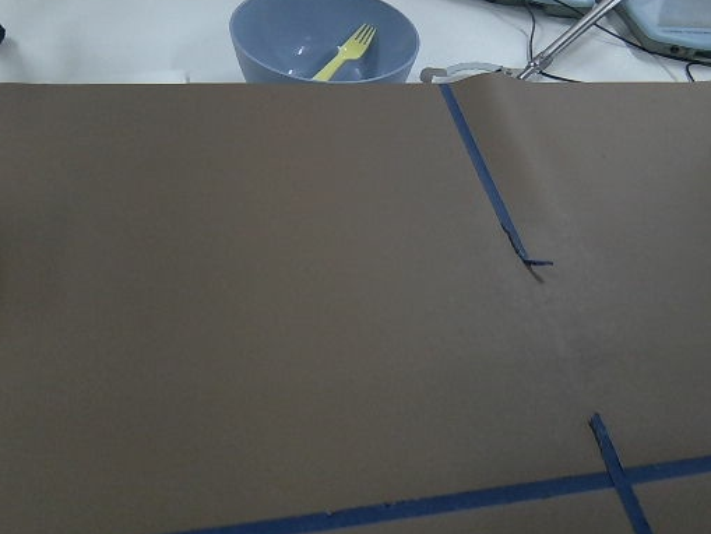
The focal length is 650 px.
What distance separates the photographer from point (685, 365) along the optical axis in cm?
42.2

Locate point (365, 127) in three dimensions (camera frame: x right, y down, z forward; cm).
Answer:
(0.8, -11.9, 55.5)

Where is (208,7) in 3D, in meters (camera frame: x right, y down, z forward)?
(-0.193, -0.342, 0.862)

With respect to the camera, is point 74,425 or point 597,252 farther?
point 597,252

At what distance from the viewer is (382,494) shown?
348mm

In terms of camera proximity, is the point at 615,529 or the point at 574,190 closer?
the point at 615,529

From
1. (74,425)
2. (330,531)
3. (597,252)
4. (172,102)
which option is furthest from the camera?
(172,102)

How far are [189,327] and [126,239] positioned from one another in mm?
88

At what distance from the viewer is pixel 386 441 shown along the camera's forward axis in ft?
1.207

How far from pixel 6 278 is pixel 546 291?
356 mm

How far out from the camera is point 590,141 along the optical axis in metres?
0.576

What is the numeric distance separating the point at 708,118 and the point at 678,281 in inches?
9.52

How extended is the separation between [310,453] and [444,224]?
0.207 metres

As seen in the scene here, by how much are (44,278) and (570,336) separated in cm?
34.3

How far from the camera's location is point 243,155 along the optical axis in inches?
20.31

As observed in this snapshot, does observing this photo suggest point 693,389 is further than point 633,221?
No

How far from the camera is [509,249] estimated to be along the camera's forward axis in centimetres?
47.6

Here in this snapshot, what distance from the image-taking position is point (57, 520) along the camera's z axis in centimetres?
32.5

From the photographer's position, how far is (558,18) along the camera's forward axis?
3.063 feet

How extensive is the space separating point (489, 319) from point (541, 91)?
293 millimetres

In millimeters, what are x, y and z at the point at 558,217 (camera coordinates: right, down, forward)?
(159, -39, 506)

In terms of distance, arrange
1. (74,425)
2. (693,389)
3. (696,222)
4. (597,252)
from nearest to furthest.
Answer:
(74,425), (693,389), (597,252), (696,222)

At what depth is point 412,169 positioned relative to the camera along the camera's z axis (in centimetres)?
52.5
